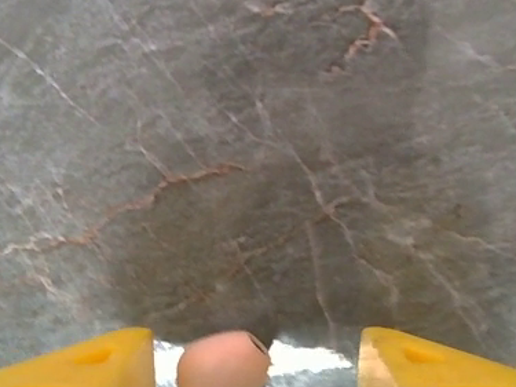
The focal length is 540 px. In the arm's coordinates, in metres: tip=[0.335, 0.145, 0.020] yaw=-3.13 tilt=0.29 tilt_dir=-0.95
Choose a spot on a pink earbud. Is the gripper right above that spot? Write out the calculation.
Pink earbud: at (220, 382)
Where the gripper would land: (259, 348)
Error right in the image ≈ -0.006 m
Error up in the image ≈ -0.004 m
Image right, in the arm's axes = (cos(yaw), sin(yaw)) = (cos(-3.13), sin(-3.13)) = (-1.000, -0.012)
Image up, in the arm's axes = (-sin(yaw), cos(yaw)) = (0.012, -1.000)
Move = error right * image right + error up * image up = -0.006 * (-1.000, -0.012) + (-0.004) * (0.012, -1.000) = (0.006, 0.004) m
Goal = tip + move = (0.335, 0.145) + (0.006, 0.004) = (0.341, 0.149) m
Length of the move = sqrt(0.006^2 + 0.004^2) = 0.007 m
Lined up (within 0.02 m)? 0.007 < 0.02, so yes
